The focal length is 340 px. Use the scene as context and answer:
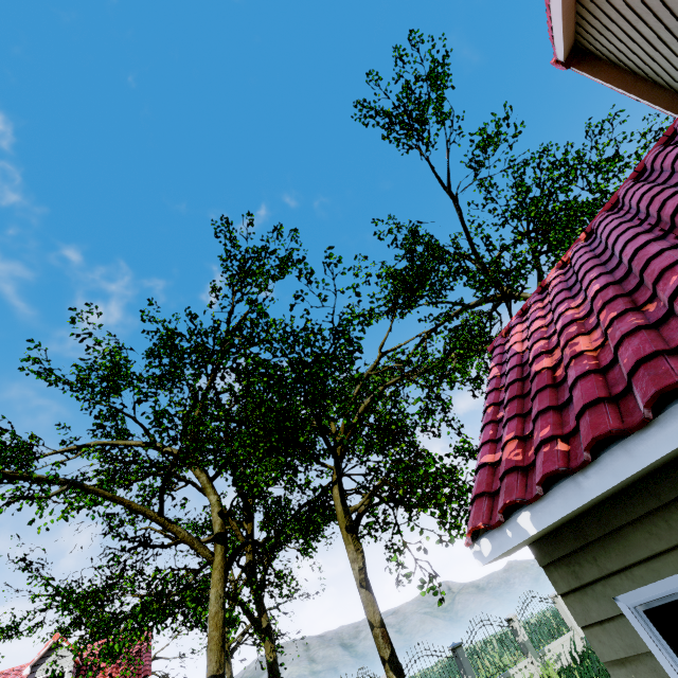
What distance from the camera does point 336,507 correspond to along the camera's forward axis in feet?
43.1

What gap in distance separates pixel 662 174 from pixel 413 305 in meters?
10.7

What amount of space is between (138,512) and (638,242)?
14679 mm

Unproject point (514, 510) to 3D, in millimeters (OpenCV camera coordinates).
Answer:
(1794, 1751, 3469)

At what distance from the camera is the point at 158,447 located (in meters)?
10.8

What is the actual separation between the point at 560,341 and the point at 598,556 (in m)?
2.30

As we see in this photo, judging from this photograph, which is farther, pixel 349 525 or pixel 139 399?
pixel 349 525

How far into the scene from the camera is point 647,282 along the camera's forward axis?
3254 millimetres

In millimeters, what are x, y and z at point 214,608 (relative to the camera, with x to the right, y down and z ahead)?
(-3827, 8289, 10422)

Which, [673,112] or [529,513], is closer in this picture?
[529,513]

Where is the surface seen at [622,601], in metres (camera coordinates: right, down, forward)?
(2.40, 2.22, 2.87)

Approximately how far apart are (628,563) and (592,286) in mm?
2987

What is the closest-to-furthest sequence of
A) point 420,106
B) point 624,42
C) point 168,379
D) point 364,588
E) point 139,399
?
1. point 624,42
2. point 139,399
3. point 364,588
4. point 168,379
5. point 420,106

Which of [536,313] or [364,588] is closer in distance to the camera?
[536,313]

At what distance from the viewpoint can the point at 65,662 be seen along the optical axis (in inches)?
712

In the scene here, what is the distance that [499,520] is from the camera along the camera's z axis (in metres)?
3.35

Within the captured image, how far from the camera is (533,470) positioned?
3.34 meters

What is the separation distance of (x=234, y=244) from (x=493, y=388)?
13.2m

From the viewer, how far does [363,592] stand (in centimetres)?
1141

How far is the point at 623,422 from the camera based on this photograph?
8.38 feet

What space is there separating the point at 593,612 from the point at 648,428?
6.38ft

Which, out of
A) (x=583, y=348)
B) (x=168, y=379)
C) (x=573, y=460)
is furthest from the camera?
(x=168, y=379)

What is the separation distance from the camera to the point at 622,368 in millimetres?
2900
